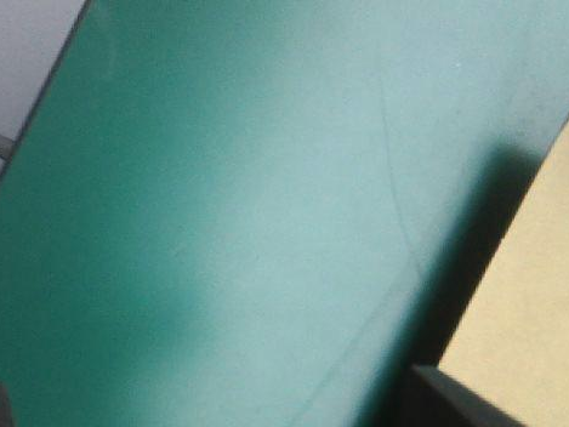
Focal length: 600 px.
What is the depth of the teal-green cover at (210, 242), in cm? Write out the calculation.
True span ≈ 19.4 cm
Edge pixels: (28, 128), (397, 360)
Span in pixels = √((397 − 28)² + (360 − 128)²) = 436 px
Distance from the camera = focal length × true span ÷ span in pixels = 600 × 19.4 ÷ 436 = 26.7 cm
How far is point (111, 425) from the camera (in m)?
0.259
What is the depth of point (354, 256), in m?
0.275
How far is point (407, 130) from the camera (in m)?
0.278
